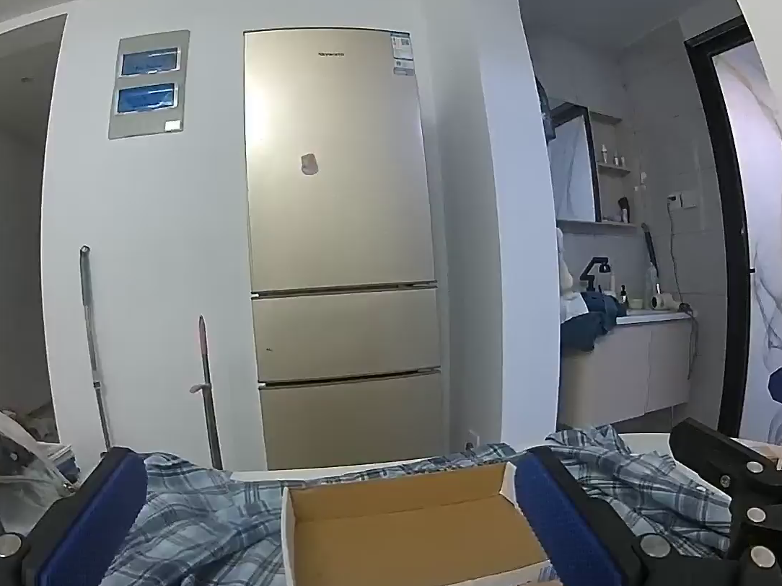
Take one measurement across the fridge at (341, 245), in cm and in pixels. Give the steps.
True size ≈ 51.5 cm
Edges: (250, 251), (432, 241)
Apparent size = √((432 − 250)² + (251 − 241)²) = 182 px
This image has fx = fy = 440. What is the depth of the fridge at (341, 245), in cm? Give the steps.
Depth = focal length × true size ÷ apparent size = 440 × 51.5 ÷ 182 = 124.5 cm
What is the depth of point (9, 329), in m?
2.767
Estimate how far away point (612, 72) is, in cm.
182.8
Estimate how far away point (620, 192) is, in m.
1.860
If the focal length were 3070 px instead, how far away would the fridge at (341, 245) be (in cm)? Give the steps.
Depth = focal length × true size ÷ apparent size = 3070 × 51.5 ÷ 182 = 868.7 cm
